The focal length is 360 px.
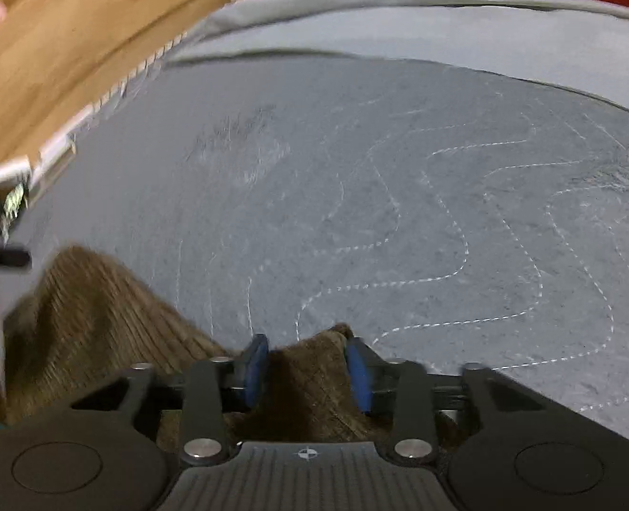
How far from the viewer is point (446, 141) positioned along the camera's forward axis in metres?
0.30

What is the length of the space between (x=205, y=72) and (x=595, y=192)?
678mm

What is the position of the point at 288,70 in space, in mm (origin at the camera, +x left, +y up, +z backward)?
(39, 281, -489)

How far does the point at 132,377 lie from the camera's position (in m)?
0.08

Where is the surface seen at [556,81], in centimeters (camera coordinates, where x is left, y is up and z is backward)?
(-26.6, 19.4, -29.1)

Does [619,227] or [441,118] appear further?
[441,118]

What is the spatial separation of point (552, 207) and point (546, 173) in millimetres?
37

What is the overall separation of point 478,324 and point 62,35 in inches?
42.28

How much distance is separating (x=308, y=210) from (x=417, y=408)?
0.24 meters

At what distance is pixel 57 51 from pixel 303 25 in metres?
0.67

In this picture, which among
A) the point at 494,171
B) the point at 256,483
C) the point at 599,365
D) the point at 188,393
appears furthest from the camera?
the point at 494,171

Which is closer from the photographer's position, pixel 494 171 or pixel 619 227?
pixel 619 227

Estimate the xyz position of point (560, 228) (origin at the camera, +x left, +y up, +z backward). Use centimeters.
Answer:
(-17.5, 2.1, -20.9)

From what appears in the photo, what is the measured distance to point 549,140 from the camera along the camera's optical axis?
256 mm

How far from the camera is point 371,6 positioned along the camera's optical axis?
0.53m

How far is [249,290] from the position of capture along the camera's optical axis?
276 mm

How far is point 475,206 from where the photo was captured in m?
0.25

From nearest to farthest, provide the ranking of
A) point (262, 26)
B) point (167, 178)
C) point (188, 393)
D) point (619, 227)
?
point (188, 393)
point (619, 227)
point (167, 178)
point (262, 26)

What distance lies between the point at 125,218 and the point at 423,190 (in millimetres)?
365

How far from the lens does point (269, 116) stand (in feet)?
1.40

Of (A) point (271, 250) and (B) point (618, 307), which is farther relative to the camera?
(A) point (271, 250)

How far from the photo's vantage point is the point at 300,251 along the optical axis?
280mm

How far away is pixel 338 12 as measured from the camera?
55.9 cm
